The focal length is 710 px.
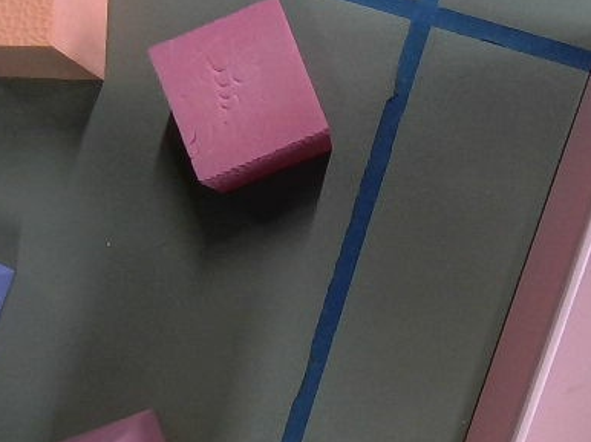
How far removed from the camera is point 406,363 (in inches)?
13.94

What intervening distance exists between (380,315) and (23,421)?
194 millimetres

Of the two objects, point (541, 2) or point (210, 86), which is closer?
point (210, 86)

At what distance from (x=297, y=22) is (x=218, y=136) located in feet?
0.30

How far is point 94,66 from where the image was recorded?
1.173 feet

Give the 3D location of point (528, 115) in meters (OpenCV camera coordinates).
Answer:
(0.116, -0.053, 0.351)

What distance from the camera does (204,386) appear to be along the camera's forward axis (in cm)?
36.3

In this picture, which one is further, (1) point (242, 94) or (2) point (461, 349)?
(2) point (461, 349)

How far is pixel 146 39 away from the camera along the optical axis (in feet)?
1.21

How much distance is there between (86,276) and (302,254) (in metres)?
0.11

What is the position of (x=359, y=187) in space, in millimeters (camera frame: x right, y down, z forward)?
(32, -17, 358)

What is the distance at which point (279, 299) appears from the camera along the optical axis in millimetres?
360

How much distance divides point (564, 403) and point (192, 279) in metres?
0.20

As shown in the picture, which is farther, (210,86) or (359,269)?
(359,269)

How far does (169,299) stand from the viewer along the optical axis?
36.5cm

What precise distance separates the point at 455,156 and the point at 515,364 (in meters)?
0.11

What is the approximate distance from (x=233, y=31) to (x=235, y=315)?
0.14 meters

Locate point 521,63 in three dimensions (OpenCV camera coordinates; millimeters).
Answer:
(112, -78, 352)

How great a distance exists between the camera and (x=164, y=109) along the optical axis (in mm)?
367

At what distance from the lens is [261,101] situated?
12.00 inches

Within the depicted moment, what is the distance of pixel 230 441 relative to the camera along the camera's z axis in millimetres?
361
